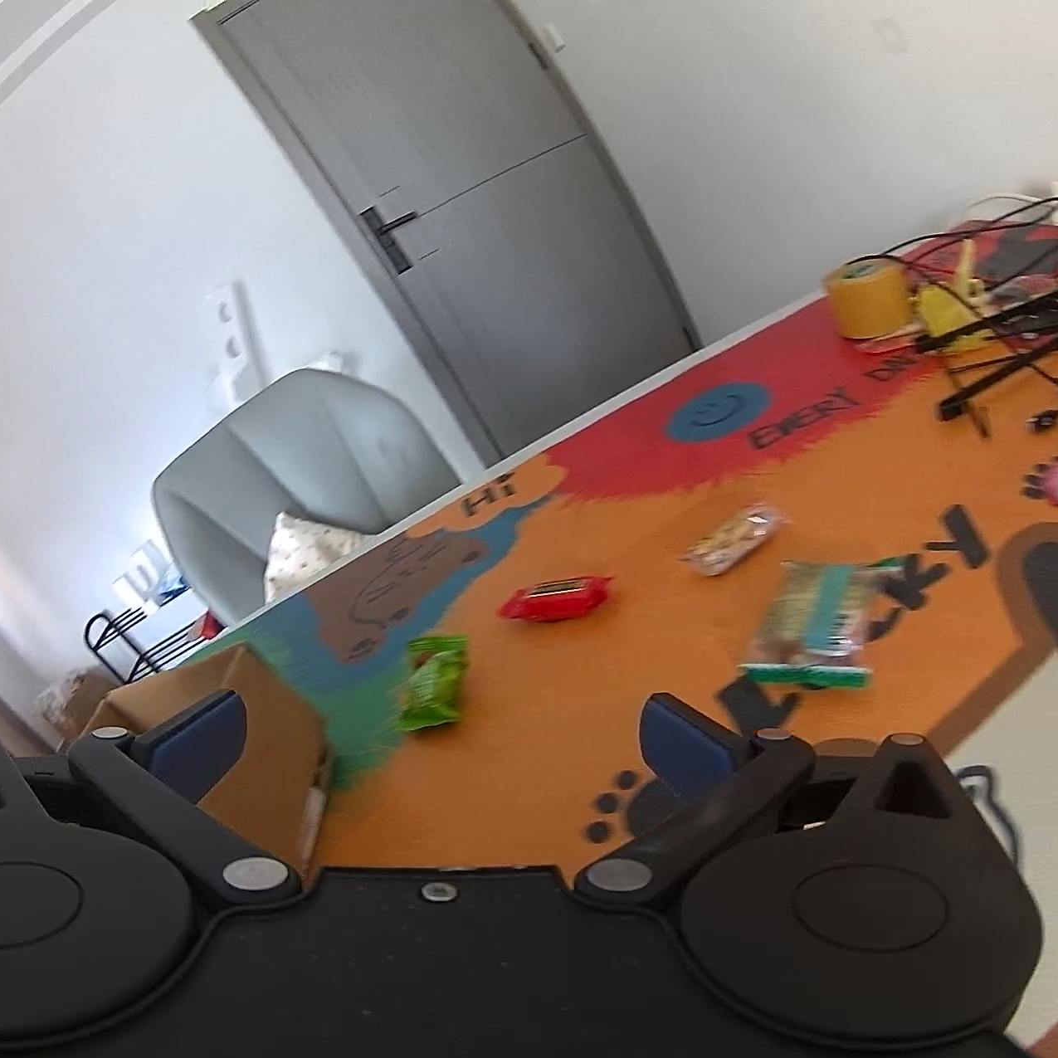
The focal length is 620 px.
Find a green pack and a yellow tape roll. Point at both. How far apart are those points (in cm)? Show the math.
Green pack: pixel (436, 682), depth: about 34.8 cm
Yellow tape roll: pixel (866, 298), depth: about 39.5 cm
Offset in the image plane: about 45.7 cm
Depth offset = 39.5 - 34.8 = 4.7 cm
Total distance = sqrt(offset in the image plane^2 + depth offset^2) = sqrt(45.7^2 + 4.7^2) = 45.9 cm
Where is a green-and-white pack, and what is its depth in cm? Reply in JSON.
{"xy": [811, 636], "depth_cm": 23.4}
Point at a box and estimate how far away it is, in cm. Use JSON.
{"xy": [265, 738], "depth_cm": 31.7}
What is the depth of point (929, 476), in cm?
27.4
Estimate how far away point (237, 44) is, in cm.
139.8
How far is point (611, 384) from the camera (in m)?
2.01
